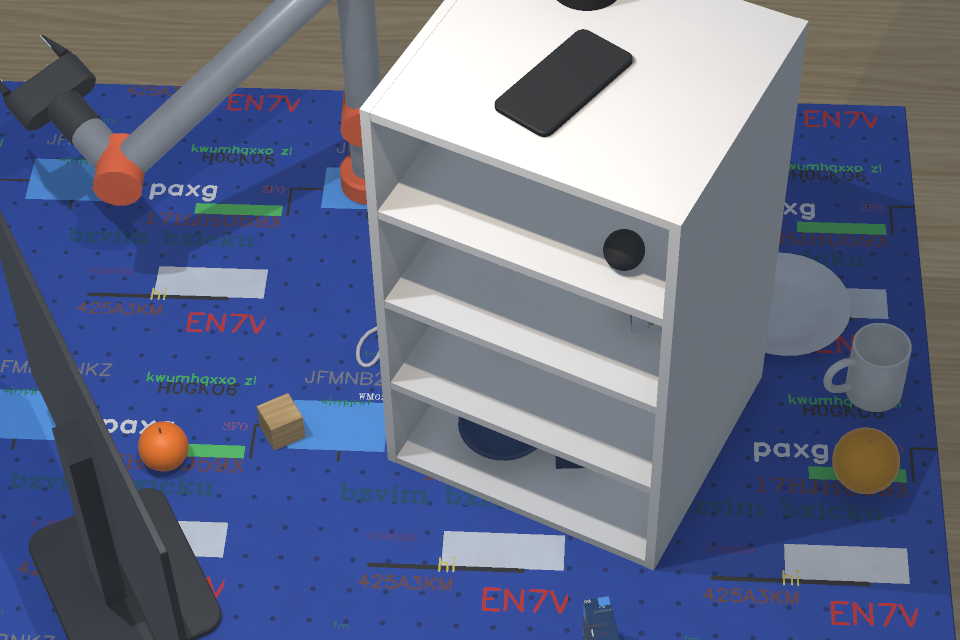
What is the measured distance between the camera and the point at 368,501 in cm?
261.4

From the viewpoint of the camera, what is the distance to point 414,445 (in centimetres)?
265.1

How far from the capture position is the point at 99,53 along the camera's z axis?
4206 millimetres

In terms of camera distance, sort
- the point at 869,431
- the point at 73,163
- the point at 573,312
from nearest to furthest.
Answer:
the point at 573,312 < the point at 869,431 < the point at 73,163

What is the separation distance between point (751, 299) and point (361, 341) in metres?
0.53

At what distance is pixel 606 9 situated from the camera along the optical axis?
2.29 metres

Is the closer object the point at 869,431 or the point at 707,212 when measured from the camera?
the point at 707,212

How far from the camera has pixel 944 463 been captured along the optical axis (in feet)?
11.67

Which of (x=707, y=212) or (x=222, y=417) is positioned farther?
(x=222, y=417)

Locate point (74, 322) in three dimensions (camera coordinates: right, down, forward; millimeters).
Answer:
(-515, 3, 2799)

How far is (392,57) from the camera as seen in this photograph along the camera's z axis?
4.19 metres

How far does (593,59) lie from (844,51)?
80.49 inches

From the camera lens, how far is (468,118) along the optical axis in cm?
219.0

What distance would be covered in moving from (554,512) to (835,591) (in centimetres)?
33.6

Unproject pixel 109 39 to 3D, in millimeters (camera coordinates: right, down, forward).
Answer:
(-711, -538, 4231)

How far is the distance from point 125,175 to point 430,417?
0.47m

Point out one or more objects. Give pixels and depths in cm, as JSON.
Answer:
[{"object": "phone", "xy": [563, 82], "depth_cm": 220.9}, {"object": "monitor", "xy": [117, 530], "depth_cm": 236.0}]

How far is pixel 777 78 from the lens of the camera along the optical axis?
223.8cm
